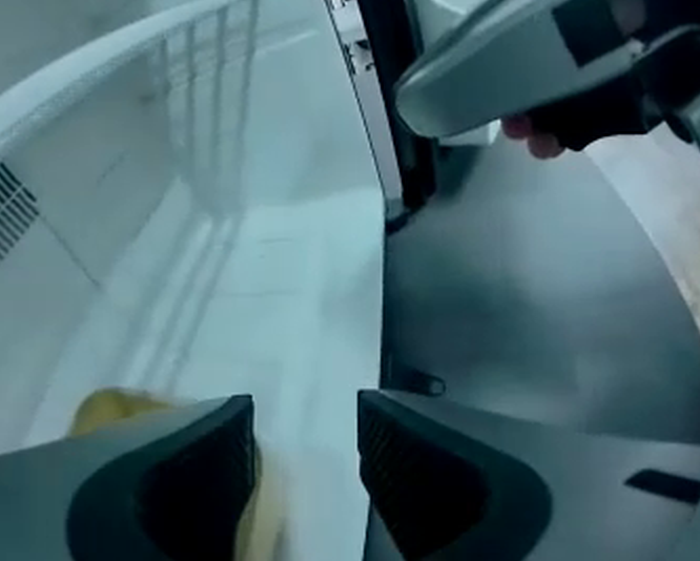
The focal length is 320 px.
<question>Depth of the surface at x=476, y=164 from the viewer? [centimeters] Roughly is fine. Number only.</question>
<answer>40</answer>
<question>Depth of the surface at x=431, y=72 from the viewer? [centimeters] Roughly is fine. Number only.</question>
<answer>8</answer>
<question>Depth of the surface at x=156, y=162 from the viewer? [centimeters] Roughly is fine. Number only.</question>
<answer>26</answer>
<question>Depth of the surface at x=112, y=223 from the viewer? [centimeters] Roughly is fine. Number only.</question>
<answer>22</answer>
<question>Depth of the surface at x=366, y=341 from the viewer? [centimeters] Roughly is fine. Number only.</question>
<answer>23</answer>
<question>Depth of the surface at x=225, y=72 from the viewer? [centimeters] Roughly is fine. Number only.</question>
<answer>21</answer>
